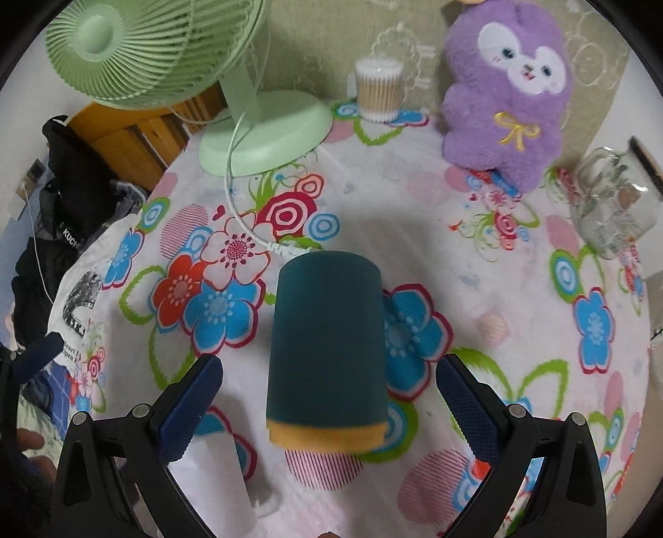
Q: What's the distance from my viewpoint to the floral counter at pixel column 414, row 231? If something is missing from the image, reply "skip".
A: 19.9 cm
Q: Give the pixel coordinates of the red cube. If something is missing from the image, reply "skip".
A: skip
Q: Need the closer of the surface at column 229, row 360 and the surface at column 392, row 486 to the camera.
A: the surface at column 392, row 486
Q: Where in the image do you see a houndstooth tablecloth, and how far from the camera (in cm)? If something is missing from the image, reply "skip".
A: skip
Q: Estimate how far the surface at column 451, row 254 lies from the surface at column 171, row 334 in the physical scene.
A: 24.4 cm
